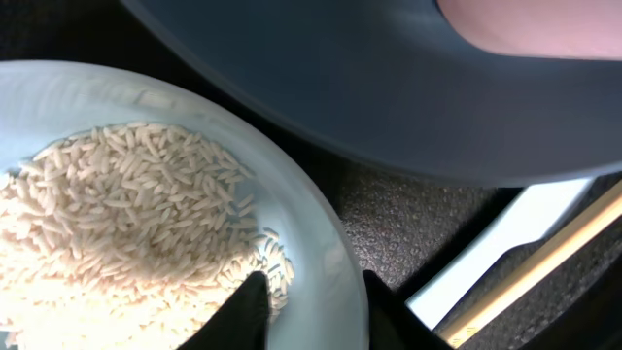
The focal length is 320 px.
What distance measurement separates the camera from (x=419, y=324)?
0.062 metres

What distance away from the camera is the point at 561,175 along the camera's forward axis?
0.068 metres

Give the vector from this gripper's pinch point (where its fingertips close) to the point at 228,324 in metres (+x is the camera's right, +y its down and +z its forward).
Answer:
(-0.016, -0.004, -0.033)

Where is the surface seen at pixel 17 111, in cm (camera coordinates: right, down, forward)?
(-8.0, -1.7, 8.5)

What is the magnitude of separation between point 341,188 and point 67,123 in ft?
0.286

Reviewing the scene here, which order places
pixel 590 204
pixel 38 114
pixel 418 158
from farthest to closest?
pixel 590 204, pixel 38 114, pixel 418 158

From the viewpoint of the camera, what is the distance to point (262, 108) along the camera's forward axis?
0.060m

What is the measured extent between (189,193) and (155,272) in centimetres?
2.8

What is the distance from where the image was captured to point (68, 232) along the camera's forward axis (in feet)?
0.312

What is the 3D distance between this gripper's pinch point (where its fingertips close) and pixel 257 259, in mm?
23

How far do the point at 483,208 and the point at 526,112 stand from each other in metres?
0.047

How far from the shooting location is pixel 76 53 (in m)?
0.095

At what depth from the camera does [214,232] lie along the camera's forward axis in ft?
0.344

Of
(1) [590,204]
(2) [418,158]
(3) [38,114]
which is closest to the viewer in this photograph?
(2) [418,158]

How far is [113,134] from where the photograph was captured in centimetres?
9.5

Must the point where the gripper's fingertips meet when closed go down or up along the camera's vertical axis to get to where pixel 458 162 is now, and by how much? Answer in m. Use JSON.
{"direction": "up", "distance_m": 0.036}

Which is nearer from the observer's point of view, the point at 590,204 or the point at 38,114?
the point at 38,114

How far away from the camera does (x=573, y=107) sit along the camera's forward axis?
8.3cm

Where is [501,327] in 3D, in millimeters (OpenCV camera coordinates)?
(80, 65, 133)

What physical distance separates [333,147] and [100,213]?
0.080m

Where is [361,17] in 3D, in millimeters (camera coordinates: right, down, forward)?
(15, -50, 99)

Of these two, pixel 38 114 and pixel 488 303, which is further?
pixel 488 303

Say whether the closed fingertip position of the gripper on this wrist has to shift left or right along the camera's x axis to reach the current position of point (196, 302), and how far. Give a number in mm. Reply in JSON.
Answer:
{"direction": "left", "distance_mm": 38}

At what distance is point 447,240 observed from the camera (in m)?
0.122

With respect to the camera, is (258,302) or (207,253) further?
(207,253)

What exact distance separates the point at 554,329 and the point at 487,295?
4.5 cm
